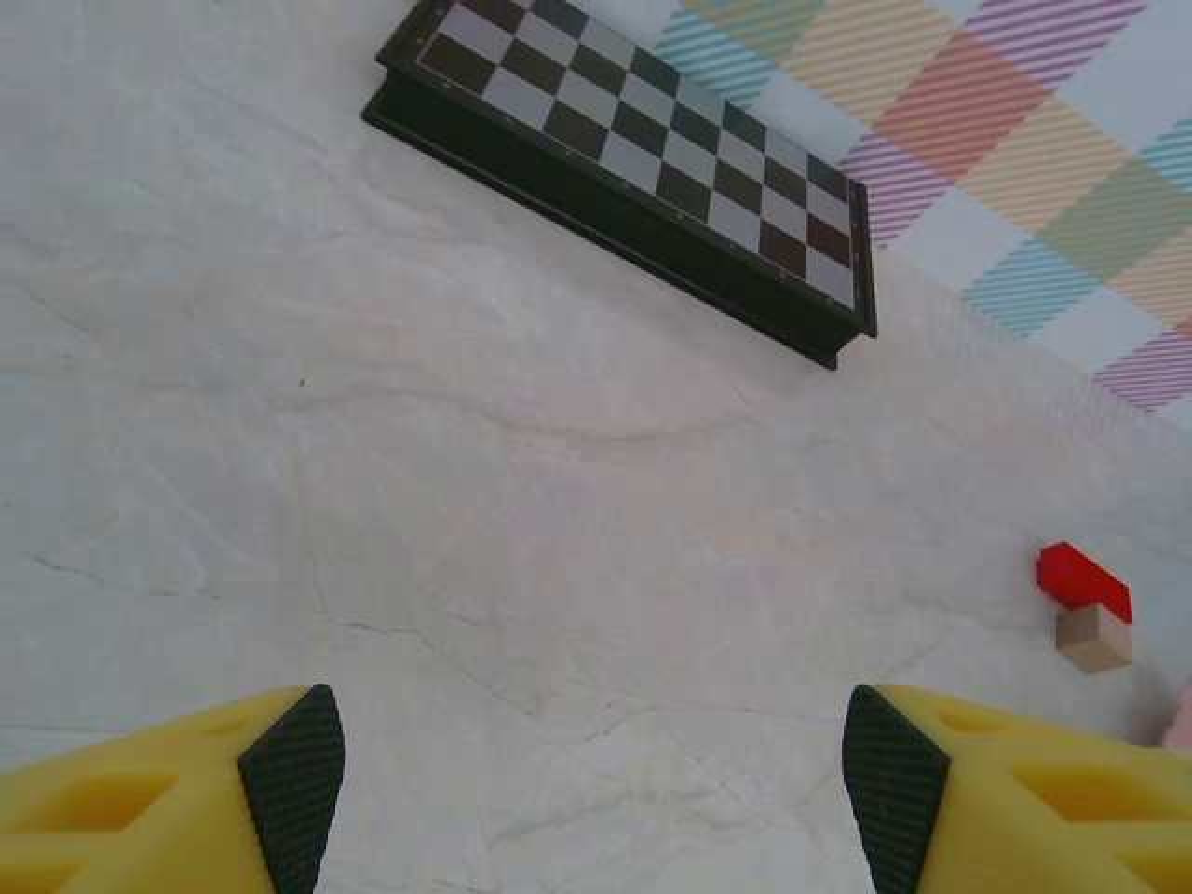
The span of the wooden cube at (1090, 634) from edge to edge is 46mm.
